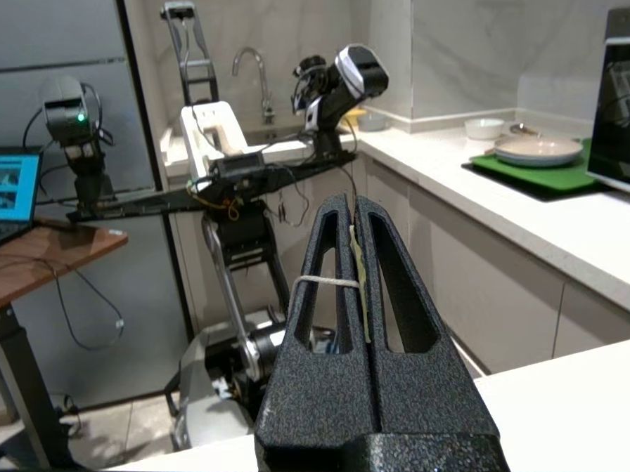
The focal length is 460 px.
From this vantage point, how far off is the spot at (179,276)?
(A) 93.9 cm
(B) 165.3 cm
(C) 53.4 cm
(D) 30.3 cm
(B) 165.3 cm

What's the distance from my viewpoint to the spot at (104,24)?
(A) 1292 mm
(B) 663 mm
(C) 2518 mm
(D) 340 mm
(A) 1292 mm

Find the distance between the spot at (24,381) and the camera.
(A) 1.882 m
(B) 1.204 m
(B) 1.204 m

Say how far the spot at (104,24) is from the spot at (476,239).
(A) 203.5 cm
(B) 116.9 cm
(B) 116.9 cm

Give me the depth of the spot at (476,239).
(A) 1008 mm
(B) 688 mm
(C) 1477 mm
(A) 1008 mm

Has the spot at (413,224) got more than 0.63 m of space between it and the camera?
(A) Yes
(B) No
(A) Yes

